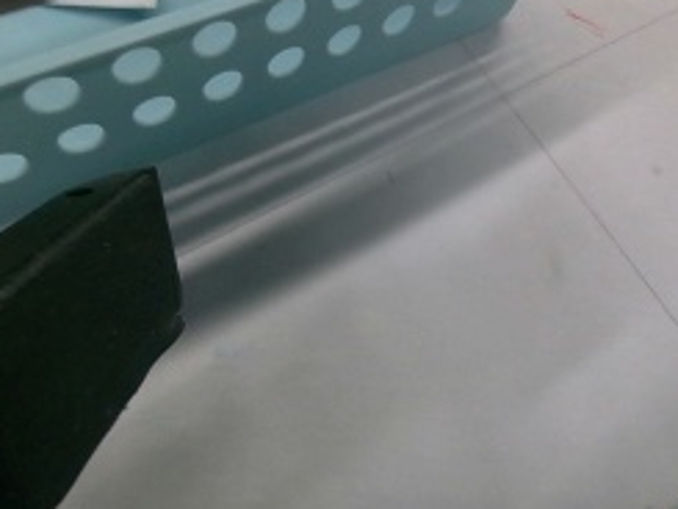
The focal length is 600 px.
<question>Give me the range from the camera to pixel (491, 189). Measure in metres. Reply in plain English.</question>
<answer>Pixel (491, 189) sits 0.15 meters from the camera.</answer>
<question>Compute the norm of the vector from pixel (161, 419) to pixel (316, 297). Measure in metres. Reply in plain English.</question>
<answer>The direct distance between pixel (161, 419) and pixel (316, 297) works out to 0.04 meters.</answer>
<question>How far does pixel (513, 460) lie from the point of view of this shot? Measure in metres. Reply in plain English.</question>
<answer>Along the camera's viewing axis, pixel (513, 460) is 0.13 meters out.</answer>
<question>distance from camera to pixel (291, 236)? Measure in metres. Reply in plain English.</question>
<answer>From where the picture was taken, pixel (291, 236) is about 0.15 meters away.</answer>
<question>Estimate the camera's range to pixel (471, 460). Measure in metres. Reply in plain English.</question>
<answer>From where the picture was taken, pixel (471, 460) is about 0.13 meters away.</answer>
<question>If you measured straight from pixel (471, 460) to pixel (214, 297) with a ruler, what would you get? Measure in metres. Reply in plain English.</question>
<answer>From pixel (471, 460) to pixel (214, 297) it is 0.07 meters.</answer>
